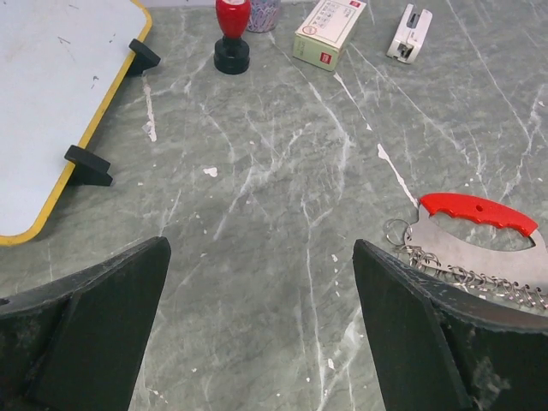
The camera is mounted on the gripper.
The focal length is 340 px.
From this vantage point, how far off is the surface at [468, 154]? (Unit: cm) Digits only. -> 36.6
Based on this photo, what's the distance between the surface at [408, 351] and the surface at [86, 180]? (Unit: cm) Digits only. -> 27.4
What's the z-distance of the surface at [86, 180] from the camera? (Unit: cm) Digits only. -> 27.6
how far apart the surface at [186, 272] and the surface at [468, 154]
(Unit: cm) Digits only. -> 32.1
the depth at the surface at [301, 237]? (Unit: cm) Digits only. -> 28.7
